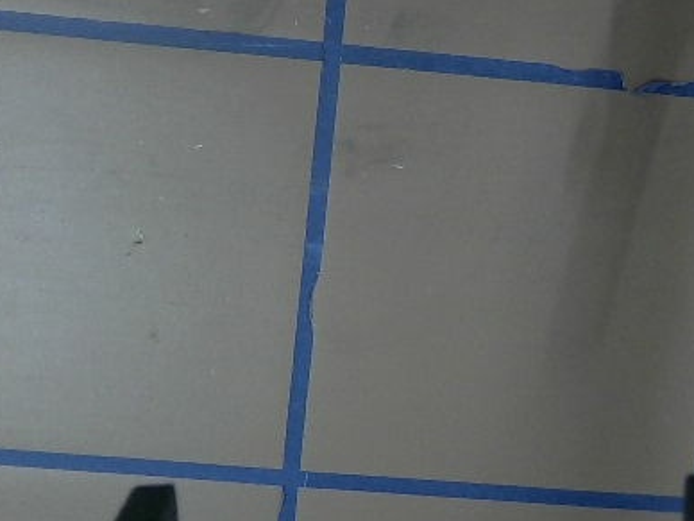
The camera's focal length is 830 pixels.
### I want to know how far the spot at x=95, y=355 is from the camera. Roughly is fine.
That's 0.46 m.

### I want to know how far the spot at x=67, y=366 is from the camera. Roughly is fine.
That's 0.46 m.

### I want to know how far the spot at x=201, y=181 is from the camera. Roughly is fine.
That's 0.44 m.

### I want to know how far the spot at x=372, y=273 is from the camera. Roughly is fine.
That's 0.45 m.

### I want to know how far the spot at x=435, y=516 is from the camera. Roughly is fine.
That's 0.49 m.

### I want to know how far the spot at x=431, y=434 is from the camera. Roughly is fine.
That's 0.48 m.

